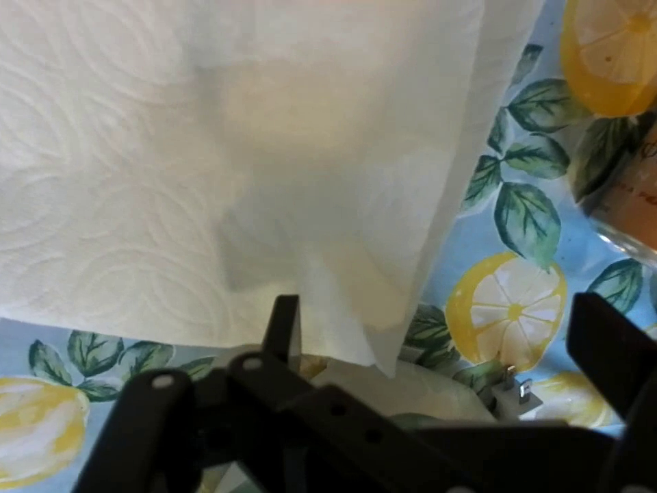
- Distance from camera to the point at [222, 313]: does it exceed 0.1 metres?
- yes
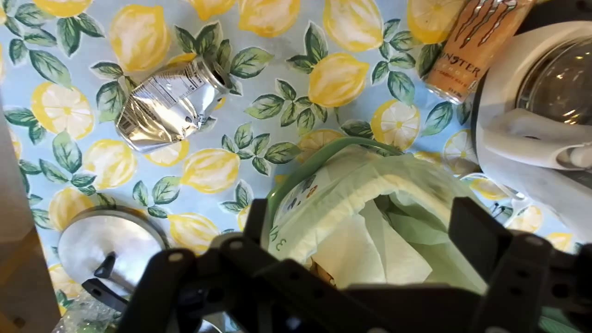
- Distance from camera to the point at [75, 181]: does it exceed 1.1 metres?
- no
